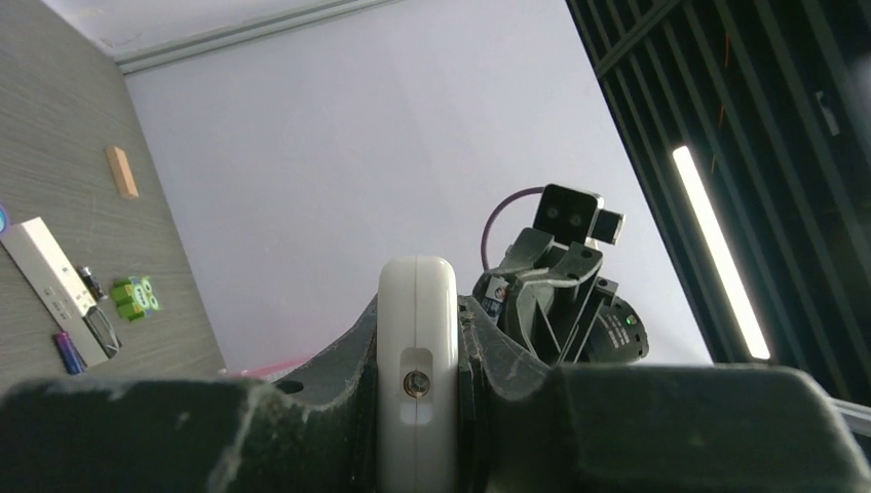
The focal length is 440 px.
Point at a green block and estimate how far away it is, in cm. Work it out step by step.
Position in the image: (135, 295)
Edge pixels: (125, 278), (143, 318)
Size in the image = √((143 − 125)² + (318 − 278)²) = 44 px
True size ≈ 5.3 cm
Distance from the camera = focal length × true size ÷ size in the image = 440 × 5.3 ÷ 44 = 53.0 cm
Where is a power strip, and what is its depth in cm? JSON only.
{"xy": [43, 266], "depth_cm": 40.6}
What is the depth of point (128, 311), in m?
0.54
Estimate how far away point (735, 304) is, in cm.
231.5
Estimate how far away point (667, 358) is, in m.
0.95
